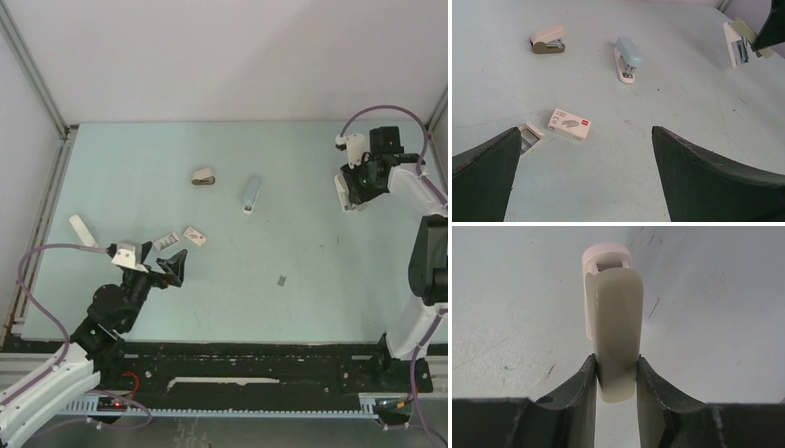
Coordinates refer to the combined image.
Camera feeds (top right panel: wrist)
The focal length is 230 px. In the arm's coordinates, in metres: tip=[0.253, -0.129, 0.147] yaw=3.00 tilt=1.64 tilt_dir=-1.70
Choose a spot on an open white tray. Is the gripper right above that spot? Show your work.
Open white tray: pixel (530, 138)
Going straight down, the gripper lands at: (561, 208)
Offset right in the picture ~ -0.048 m
Offset up in the picture ~ 0.081 m
Picture right, in the arm's axes = (cos(yaw), sin(yaw)) = (cos(3.00), sin(3.00)) = (-0.990, 0.141)
Picture up, in the arm's axes = (-sin(yaw), cos(yaw)) = (-0.141, -0.990)
Move = offset right * picture right + offset up * picture up = -0.048 * (-0.990, 0.141) + 0.081 * (-0.141, -0.990) = (0.036, -0.087) m
New position = tip + move = (0.253, -0.129) + (0.036, -0.087) = (0.289, -0.216) m
Distance to move = sqrt(0.036**2 + (-0.087)**2) = 0.094 m
Lined up (within 0.02 m)? 0.094 >= 0.02, so no
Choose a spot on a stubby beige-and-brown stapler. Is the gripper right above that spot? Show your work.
Stubby beige-and-brown stapler: pixel (549, 39)
Going straight down, the gripper lands at: (561, 208)
Offset right in the picture ~ -0.049 m
Offset up in the picture ~ 0.283 m
Picture right, in the arm's axes = (cos(yaw), sin(yaw)) = (cos(3.00), sin(3.00)) = (-0.990, 0.141)
Picture up, in the arm's axes = (-sin(yaw), cos(yaw)) = (-0.141, -0.990)
Move = offset right * picture right + offset up * picture up = -0.049 * (-0.990, 0.141) + 0.283 * (-0.141, -0.990) = (0.009, -0.287) m
New position = tip + move = (0.253, -0.129) + (0.009, -0.287) = (0.262, -0.416) m
Distance to move = sqrt(0.009**2 + (-0.287)**2) = 0.287 m
Lined up (within 0.02 m)? 0.287 >= 0.02, so no
